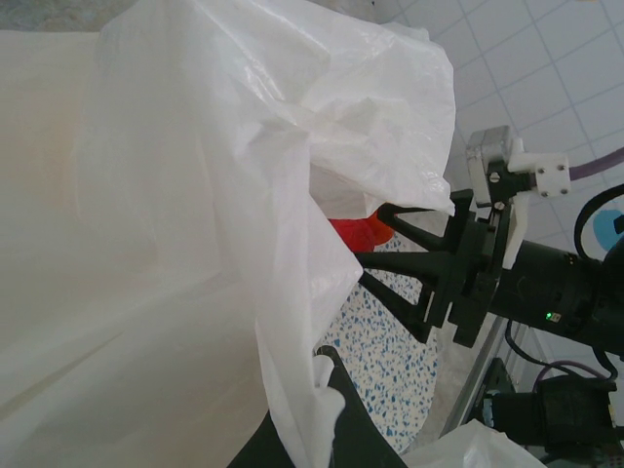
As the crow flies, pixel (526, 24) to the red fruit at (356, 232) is 52.8 cm.
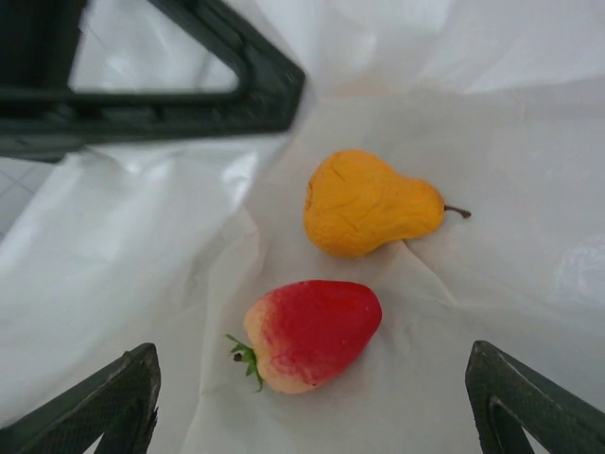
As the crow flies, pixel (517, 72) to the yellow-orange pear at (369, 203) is 19.6 cm.
